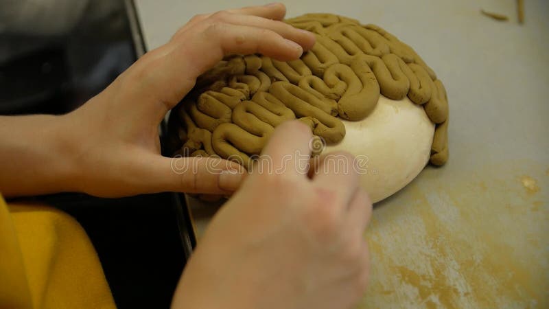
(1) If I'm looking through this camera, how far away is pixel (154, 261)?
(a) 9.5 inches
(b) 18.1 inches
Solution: b
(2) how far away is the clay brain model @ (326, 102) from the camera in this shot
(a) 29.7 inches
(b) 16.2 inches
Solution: b
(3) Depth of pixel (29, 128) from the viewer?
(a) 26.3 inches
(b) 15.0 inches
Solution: b
